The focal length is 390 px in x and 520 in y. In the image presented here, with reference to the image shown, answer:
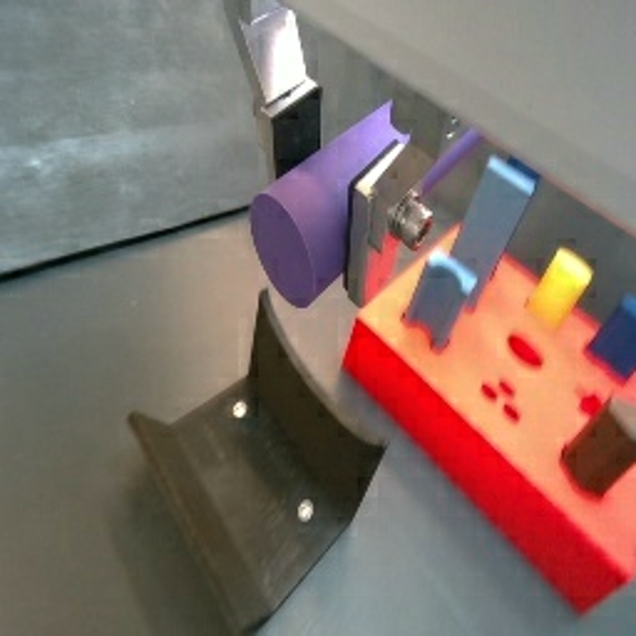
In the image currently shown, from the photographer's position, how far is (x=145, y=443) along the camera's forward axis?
0.233 metres

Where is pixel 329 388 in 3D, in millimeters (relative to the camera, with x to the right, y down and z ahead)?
(16, 47, 344)

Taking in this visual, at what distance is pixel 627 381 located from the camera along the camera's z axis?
37.1cm

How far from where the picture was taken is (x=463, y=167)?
0.584 m

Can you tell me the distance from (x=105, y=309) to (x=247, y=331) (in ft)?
0.402

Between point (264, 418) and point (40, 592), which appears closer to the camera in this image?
point (40, 592)

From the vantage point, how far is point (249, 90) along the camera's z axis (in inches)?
19.20

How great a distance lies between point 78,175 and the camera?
1.177 feet

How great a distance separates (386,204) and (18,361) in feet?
0.976

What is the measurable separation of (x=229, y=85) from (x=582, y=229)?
18.44 inches

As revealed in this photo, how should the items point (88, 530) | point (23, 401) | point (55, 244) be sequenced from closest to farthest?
point (88, 530)
point (23, 401)
point (55, 244)

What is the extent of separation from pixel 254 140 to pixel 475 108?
45.0 cm

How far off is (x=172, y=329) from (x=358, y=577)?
8.37 inches

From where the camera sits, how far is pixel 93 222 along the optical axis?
0.363 meters

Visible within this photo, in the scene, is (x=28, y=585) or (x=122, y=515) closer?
(x=28, y=585)

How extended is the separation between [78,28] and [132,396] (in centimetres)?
28.1

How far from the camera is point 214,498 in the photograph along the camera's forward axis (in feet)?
0.837

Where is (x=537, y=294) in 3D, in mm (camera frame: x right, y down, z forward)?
(234, -18, 397)

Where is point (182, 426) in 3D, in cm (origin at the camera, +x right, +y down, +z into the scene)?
(-9.3, 5.9, 28.0)

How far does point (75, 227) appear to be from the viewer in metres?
0.354

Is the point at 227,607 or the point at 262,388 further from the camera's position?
the point at 262,388

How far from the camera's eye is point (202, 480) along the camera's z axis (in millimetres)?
259

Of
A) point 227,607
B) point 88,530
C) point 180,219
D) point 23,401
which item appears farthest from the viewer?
point 180,219
